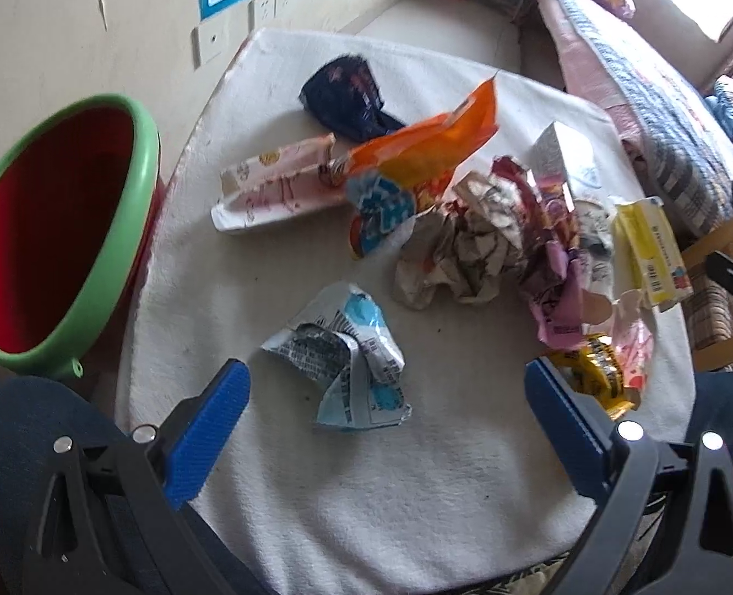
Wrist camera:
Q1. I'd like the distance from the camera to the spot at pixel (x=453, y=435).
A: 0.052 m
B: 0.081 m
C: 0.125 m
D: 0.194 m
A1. D

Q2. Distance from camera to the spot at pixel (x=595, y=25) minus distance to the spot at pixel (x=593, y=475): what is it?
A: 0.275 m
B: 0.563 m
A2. B

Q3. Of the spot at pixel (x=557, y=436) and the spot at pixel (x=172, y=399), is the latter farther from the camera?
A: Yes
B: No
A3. A

